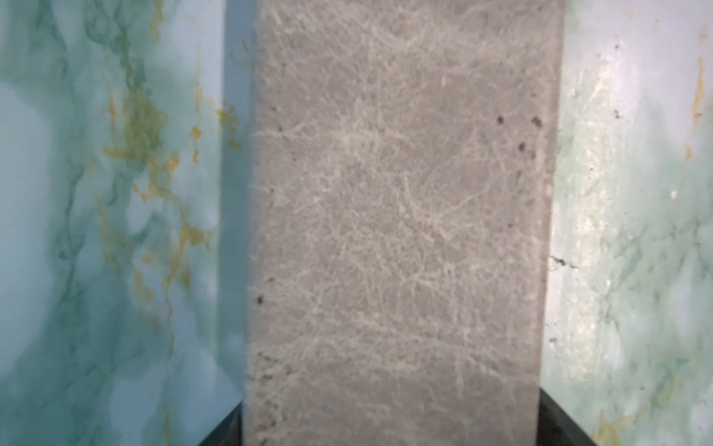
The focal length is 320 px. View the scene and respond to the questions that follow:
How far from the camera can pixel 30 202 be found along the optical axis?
0.377ft

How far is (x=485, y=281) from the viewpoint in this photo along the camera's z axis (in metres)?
0.06

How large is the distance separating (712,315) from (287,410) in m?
0.13

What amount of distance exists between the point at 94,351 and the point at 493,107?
138 millimetres

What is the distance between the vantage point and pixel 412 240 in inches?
2.46

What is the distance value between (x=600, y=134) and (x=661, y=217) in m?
0.03

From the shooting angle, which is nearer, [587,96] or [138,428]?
[587,96]

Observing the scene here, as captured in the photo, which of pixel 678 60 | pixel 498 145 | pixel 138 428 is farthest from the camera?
pixel 138 428

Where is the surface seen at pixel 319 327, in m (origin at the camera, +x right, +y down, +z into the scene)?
(-0.007, 0.020, 0.068)

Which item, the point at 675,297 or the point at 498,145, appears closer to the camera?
the point at 498,145

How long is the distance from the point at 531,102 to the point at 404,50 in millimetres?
26

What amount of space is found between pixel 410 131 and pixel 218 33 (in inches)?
3.13

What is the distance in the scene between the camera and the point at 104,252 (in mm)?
113

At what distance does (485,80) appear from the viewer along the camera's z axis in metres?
0.06

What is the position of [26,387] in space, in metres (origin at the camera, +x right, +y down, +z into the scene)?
(-0.107, 0.051, 0.118)

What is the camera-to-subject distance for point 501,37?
0.06m

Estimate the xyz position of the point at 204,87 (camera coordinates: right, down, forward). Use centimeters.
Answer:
(-4.7, -4.0, 10.7)

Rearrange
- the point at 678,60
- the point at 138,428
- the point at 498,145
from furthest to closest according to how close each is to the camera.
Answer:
1. the point at 138,428
2. the point at 678,60
3. the point at 498,145

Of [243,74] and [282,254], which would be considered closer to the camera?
[282,254]

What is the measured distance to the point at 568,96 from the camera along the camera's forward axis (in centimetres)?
9.3

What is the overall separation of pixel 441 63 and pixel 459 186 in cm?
2.2

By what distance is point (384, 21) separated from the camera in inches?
2.41

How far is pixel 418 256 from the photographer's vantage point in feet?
0.20
